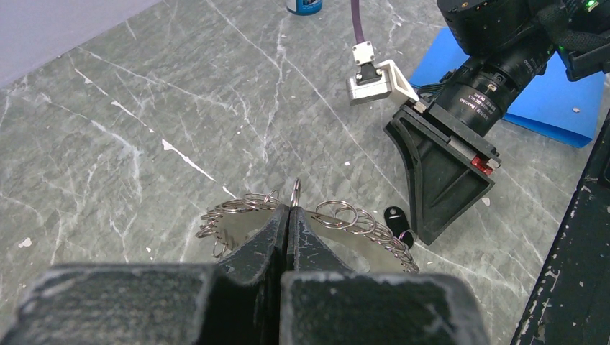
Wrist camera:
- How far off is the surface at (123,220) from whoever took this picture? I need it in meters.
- About 0.342 meters from the camera.
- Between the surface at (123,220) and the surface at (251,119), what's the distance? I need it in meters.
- About 0.194 meters apart.
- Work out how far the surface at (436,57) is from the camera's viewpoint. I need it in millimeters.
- The camera is 470 millimeters from the surface at (436,57).
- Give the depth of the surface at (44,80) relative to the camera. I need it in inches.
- I'd estimate 18.3 inches.
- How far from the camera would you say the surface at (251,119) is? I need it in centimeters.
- Approximately 41.4 centimeters.
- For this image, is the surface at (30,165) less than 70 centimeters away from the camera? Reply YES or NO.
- YES
